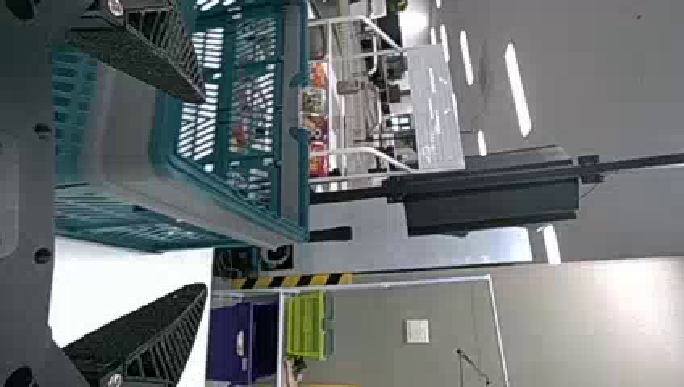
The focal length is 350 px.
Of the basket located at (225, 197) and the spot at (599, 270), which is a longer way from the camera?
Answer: spot at (599, 270)
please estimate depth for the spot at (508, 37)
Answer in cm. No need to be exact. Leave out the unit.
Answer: 486
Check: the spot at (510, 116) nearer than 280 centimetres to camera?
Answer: Nope
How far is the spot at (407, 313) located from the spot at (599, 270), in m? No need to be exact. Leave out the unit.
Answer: 1.08
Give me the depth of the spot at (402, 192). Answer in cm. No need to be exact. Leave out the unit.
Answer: 149
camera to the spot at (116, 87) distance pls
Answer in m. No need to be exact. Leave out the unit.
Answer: 0.24
